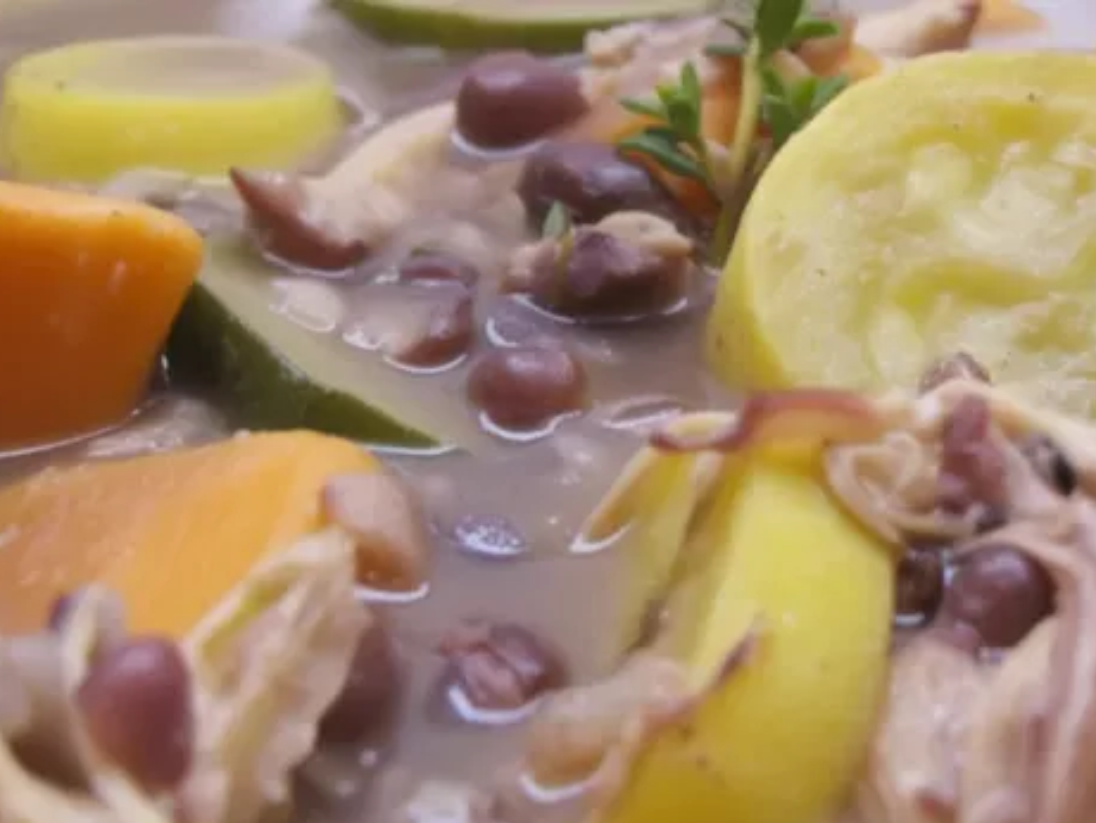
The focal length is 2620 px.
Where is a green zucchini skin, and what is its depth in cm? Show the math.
Pixel: (276, 369)
Edges: (184, 308), (441, 448)
Size in pixels = sqrt((441 - 184)**2 + (448 - 308)**2) = 293 px
Actual size ~ 2.3 cm
Depth = focal length * actual size / size in pixels = 2620 * 2.3 / 293 = 20.6 cm
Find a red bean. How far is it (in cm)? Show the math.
Pixel: (588, 184)
Edges: (519, 177), (666, 193)
Size in pixels = sqrt((666 - 519)**2 + (193 - 177)**2) = 148 px
Actual size ~ 1.3 cm
Depth = focal length * actual size / size in pixels = 2620 * 1.3 / 148 = 23.0 cm
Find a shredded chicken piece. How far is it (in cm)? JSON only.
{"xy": [267, 686], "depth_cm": 16.6}
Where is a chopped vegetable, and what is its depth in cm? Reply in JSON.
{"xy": [1023, 258], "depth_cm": 20.9}
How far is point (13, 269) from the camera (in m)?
0.198
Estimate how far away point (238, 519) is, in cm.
18.3
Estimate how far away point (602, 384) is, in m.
0.213
